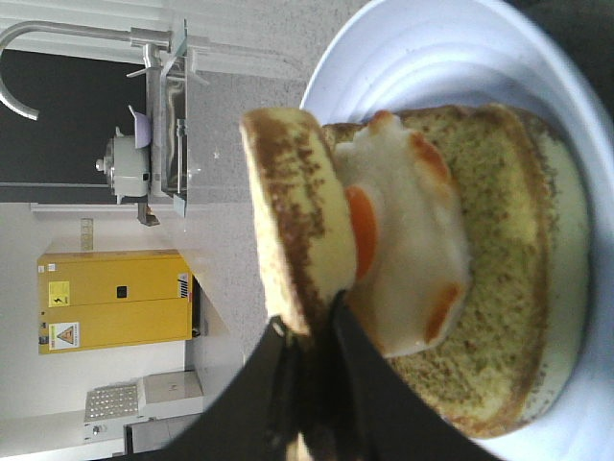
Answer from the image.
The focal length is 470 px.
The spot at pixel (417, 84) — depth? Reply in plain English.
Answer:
From the lens, the spot at pixel (417, 84) is about 19.2 cm away.
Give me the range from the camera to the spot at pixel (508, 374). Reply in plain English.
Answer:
The z-distance from the camera to the spot at pixel (508, 374) is 13.0 cm.
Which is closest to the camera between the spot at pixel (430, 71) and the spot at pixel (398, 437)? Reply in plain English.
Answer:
Of the spot at pixel (430, 71) and the spot at pixel (398, 437), the shallower in depth is the spot at pixel (398, 437).
